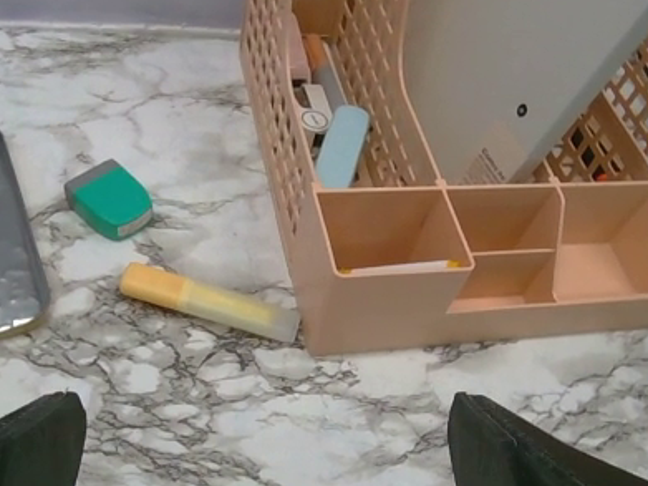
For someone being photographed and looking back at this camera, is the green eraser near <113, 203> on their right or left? right
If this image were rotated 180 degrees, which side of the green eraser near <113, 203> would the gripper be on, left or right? left
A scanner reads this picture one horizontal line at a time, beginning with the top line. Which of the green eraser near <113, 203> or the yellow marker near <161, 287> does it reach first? the green eraser
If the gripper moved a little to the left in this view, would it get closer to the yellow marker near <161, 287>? yes
